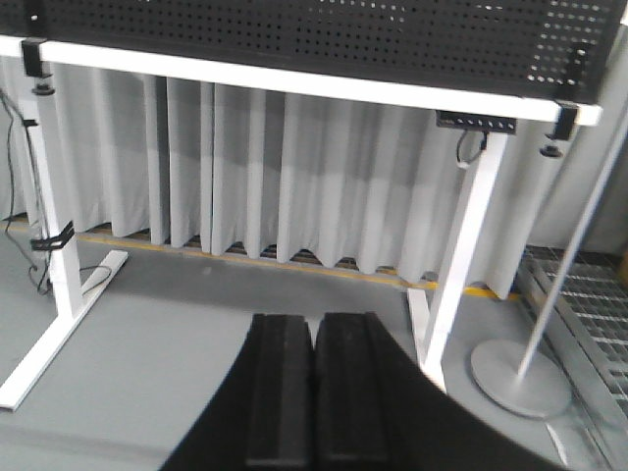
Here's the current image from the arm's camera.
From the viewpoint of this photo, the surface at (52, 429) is 4 ft away.
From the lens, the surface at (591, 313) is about 5 ft away.
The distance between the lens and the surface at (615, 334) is 5 ft.
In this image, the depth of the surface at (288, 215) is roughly 6 ft.
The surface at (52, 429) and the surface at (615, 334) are 5 ft apart.
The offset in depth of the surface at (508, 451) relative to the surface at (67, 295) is -4 ft.
